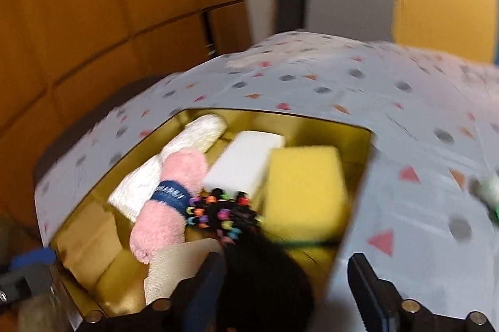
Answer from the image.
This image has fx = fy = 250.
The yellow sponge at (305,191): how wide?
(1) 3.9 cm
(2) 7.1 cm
2
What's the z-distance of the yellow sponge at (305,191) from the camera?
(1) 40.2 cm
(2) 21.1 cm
2
